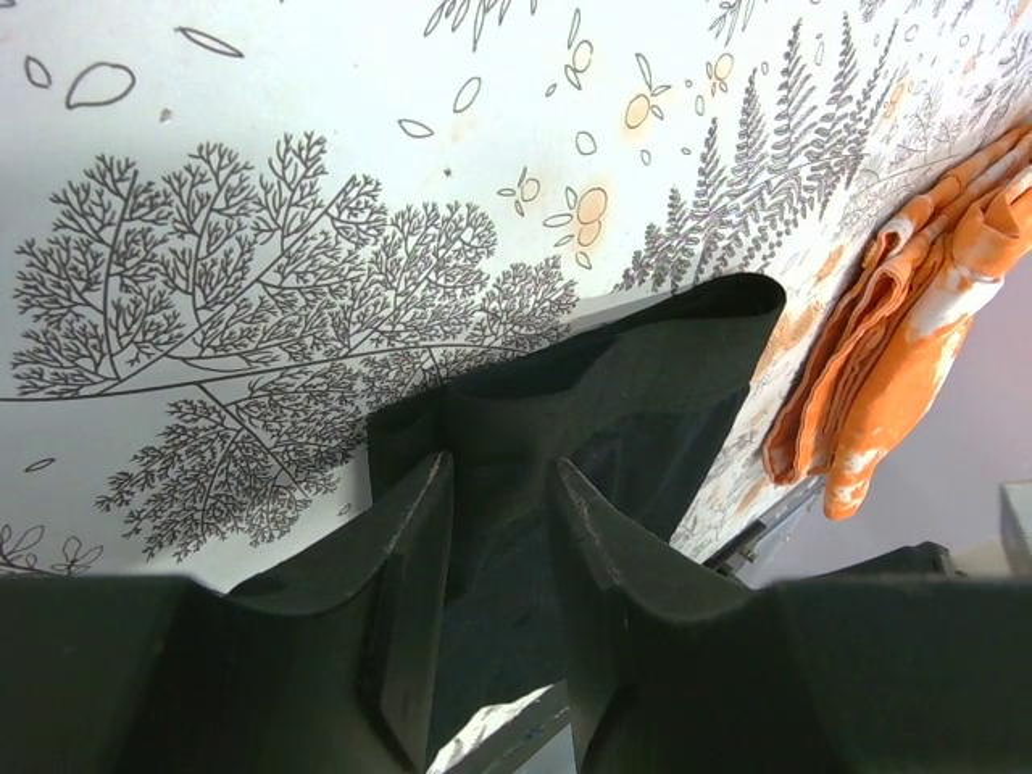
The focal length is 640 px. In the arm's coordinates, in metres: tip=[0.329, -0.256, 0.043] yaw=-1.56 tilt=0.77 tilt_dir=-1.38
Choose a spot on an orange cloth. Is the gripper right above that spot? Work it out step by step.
Orange cloth: pixel (882, 355)
Spot straight below the gripper: (466, 443)
Gap right in the picture ~ 0.288 m
Gap up in the picture ~ -0.119 m, ignoring height (the point only appears above the landing spot because of the viewpoint)
Picture right, in the arm's axes = (cos(yaw), sin(yaw)) = (cos(-1.56), sin(-1.56)) = (0.011, -1.000)
Picture up, in the arm's axes = (-sin(yaw), cos(yaw)) = (1.000, 0.011)
Move = gap right * picture right + gap up * picture up = 0.288 * (0.011, -1.000) + (-0.119) * (1.000, 0.011) = (-0.116, -0.289) m
Goal = tip + move = (0.329, -0.256) + (-0.116, -0.289) = (0.213, -0.545) m
Distance to move = sqrt((-0.116)**2 + (-0.289)**2) = 0.311 m
Lined up (within 0.02 m)? 0.311 >= 0.02, so no
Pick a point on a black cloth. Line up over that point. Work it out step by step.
Black cloth: pixel (636, 399)
Spot straight below the gripper: (466, 443)
Gap right in the picture ~ 0.074 m
Gap up in the picture ~ -0.033 m, ignoring height (the point only appears above the landing spot because of the viewpoint)
Picture right, in the arm's axes = (cos(yaw), sin(yaw)) = (cos(-1.56), sin(-1.56)) = (0.011, -1.000)
Picture up, in the arm's axes = (-sin(yaw), cos(yaw)) = (1.000, 0.011)
Move = gap right * picture right + gap up * picture up = 0.074 * (0.011, -1.000) + (-0.033) * (1.000, 0.011) = (-0.032, -0.074) m
Goal = tip + move = (0.329, -0.256) + (-0.032, -0.074) = (0.297, -0.330) m
Distance to move = sqrt((-0.032)**2 + (-0.074)**2) = 0.081 m
Lined up before the move (within 0.02 m)? 0.081 >= 0.02, so no
